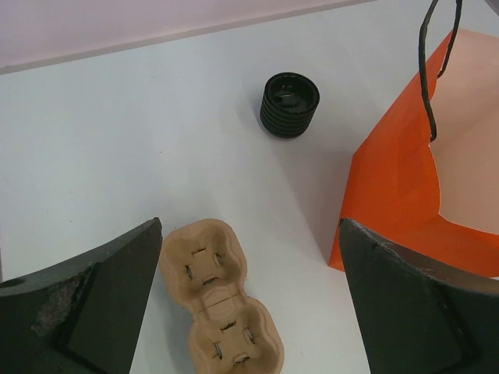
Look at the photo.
[INFO] which closer to hand, the black bag handle at x=423, y=82 or the brown pulp tray at x=235, y=339: The black bag handle
[INFO] distance, fingertips to the black cup at x=290, y=101: 40 centimetres
